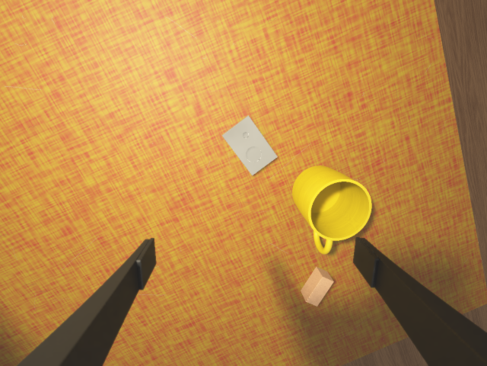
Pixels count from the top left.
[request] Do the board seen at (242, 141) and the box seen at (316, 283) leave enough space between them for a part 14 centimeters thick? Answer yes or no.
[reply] yes
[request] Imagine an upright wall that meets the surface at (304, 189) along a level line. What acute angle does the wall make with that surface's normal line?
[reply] 89°
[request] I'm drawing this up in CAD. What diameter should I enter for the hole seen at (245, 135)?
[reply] 1 centimeter
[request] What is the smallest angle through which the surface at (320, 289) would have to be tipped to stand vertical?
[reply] 89°
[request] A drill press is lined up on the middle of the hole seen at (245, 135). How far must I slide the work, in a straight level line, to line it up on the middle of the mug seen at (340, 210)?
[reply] 16 centimeters
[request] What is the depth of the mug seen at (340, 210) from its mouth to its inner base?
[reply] 9 centimeters
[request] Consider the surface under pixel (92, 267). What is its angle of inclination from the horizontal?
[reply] 0°
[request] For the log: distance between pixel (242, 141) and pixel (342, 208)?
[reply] 20 centimeters
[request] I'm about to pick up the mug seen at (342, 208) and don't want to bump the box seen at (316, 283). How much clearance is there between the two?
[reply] 6 centimeters
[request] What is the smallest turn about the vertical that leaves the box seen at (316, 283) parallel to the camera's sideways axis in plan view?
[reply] 61°
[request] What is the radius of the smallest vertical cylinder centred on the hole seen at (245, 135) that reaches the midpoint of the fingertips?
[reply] 4 centimeters
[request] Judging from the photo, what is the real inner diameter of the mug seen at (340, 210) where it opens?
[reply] 8 centimeters
